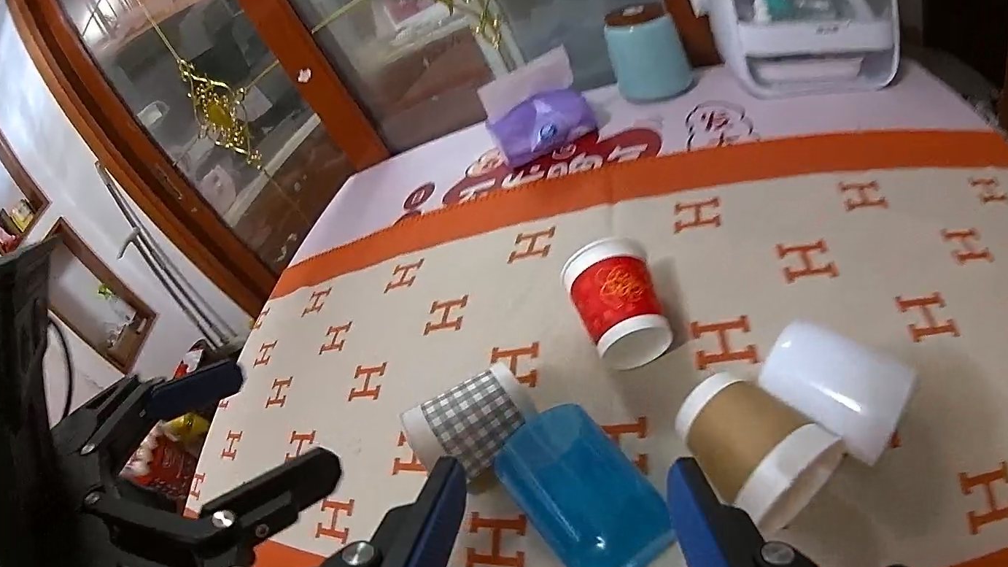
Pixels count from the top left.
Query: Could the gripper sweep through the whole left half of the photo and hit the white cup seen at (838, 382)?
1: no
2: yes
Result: 1
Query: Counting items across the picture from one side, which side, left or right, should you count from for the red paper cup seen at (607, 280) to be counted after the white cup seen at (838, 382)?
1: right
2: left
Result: 1
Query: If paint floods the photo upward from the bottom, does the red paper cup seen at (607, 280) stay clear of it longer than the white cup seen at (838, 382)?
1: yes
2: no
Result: 1
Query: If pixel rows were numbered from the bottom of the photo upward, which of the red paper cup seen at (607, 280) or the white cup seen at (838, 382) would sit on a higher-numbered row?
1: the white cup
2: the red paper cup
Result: 2
